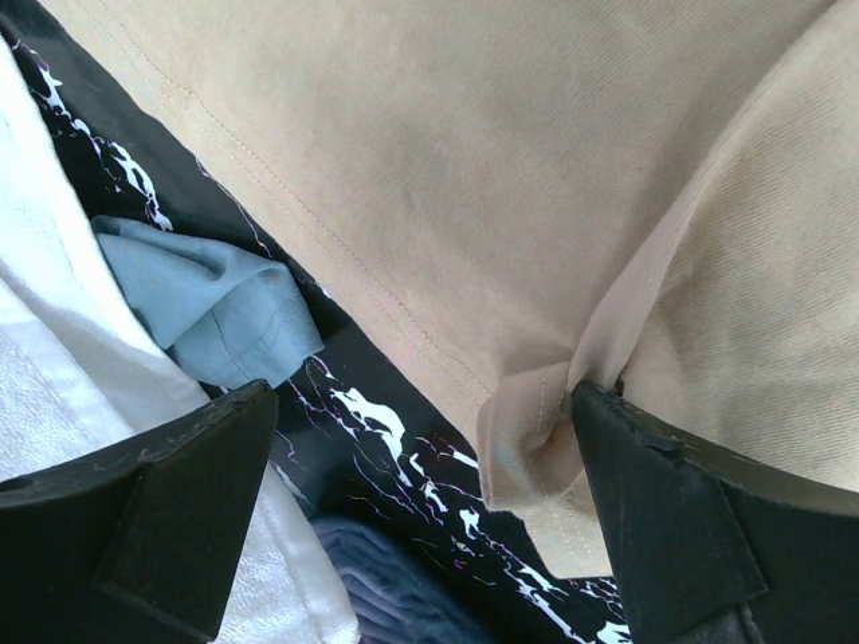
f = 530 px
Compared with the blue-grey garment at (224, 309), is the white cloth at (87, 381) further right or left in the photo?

Left

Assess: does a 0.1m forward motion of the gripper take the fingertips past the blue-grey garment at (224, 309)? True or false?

True

